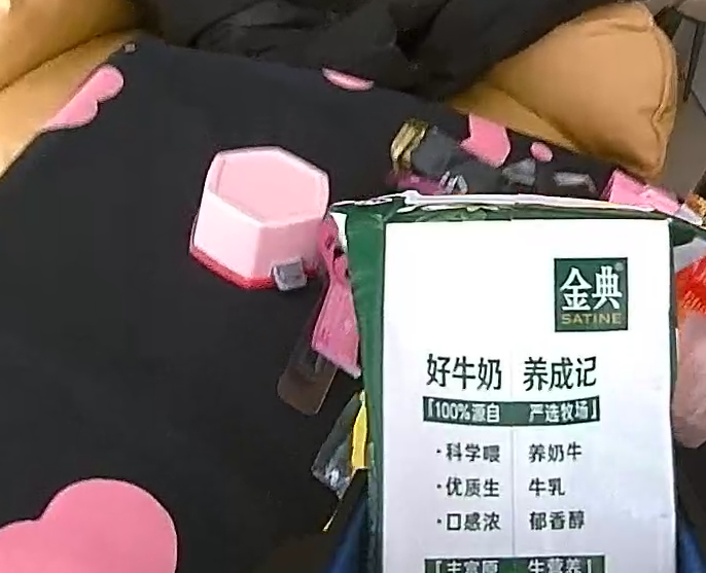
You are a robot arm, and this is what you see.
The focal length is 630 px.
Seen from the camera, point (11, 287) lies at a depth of 25 cm.
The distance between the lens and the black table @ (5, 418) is 21 cm.
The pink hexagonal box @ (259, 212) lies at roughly 28 cm from the camera.
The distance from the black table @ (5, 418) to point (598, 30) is 55 cm.
